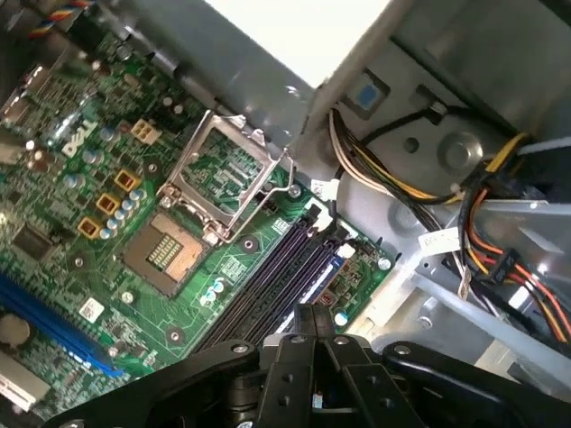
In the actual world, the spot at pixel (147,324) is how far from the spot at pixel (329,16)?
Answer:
~208 millimetres
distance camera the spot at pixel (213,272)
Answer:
~222 millimetres
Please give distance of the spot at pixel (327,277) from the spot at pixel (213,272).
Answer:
~73 millimetres
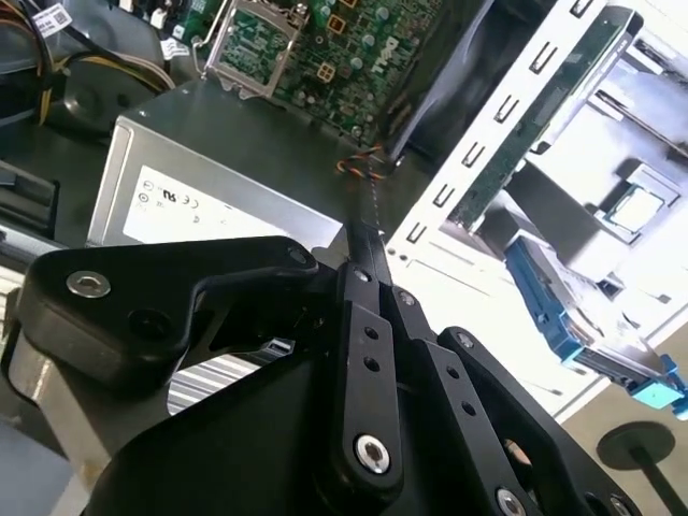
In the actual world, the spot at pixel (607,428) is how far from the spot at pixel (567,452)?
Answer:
~2152 millimetres
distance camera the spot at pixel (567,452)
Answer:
~84 millimetres
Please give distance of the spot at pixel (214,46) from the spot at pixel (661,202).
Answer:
~380 millimetres
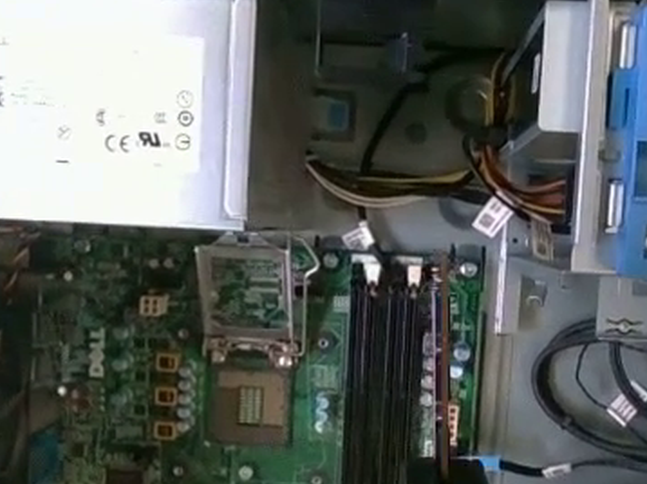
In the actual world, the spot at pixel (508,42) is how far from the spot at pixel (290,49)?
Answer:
~102 millimetres
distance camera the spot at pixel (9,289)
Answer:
~352 millimetres
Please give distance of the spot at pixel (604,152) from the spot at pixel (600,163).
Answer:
~4 millimetres
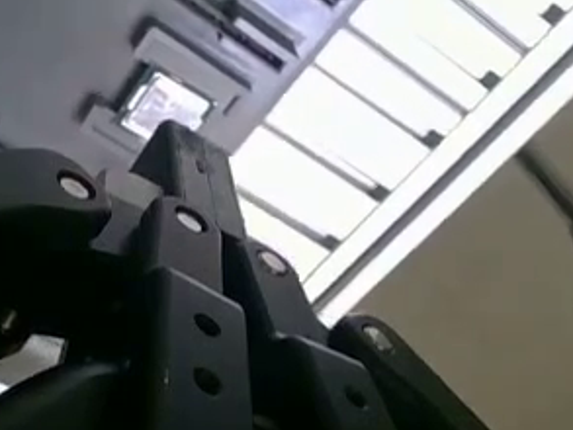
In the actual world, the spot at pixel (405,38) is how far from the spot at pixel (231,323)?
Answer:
~306 millimetres
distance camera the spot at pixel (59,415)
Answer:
~76 millimetres
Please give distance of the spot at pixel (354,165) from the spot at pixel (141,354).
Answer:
~337 millimetres
